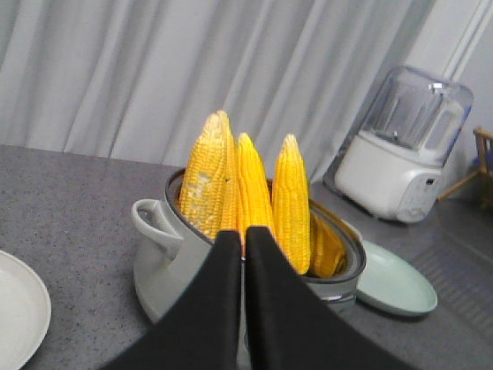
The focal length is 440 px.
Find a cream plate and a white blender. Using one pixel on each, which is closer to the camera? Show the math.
Cream plate: pixel (8, 296), depth ≈ 41.9 cm
White blender: pixel (390, 167), depth ≈ 100.7 cm
Depths: 41.9 < 100.7
Answer: cream plate
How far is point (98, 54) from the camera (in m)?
0.740
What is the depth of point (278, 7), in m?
0.888
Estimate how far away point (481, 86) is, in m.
1.322
